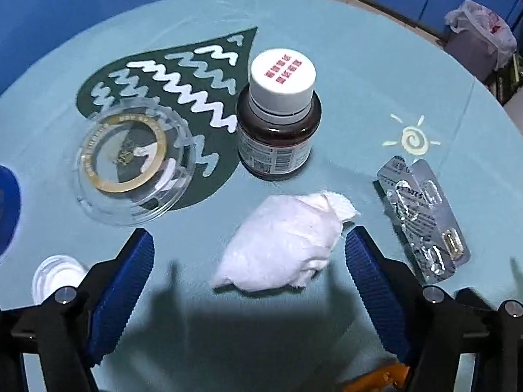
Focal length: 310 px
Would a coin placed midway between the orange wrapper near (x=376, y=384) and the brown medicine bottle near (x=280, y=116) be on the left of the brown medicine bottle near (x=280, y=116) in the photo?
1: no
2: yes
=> 1
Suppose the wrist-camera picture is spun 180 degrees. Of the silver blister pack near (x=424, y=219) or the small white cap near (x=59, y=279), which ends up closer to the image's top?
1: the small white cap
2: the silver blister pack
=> 1
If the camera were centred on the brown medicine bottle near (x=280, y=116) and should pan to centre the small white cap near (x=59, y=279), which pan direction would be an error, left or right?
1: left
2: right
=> 2
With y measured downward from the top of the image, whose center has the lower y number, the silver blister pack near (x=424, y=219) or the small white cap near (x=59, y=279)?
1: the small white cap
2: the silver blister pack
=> 2
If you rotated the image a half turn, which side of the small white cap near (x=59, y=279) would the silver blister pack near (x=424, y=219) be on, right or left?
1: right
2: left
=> 2
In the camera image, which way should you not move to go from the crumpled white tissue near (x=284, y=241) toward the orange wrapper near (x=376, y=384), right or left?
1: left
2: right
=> 1
